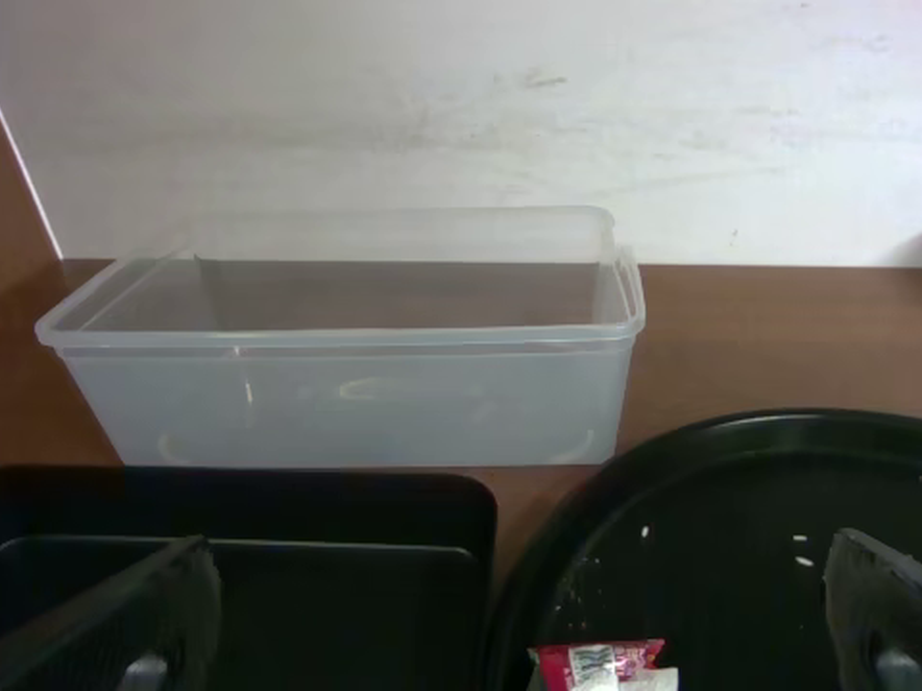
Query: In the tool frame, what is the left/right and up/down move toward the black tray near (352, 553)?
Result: Left by 8.5 centimeters / down by 15.3 centimeters.
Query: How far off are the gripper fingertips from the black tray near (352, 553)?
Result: 23.6 centimeters.
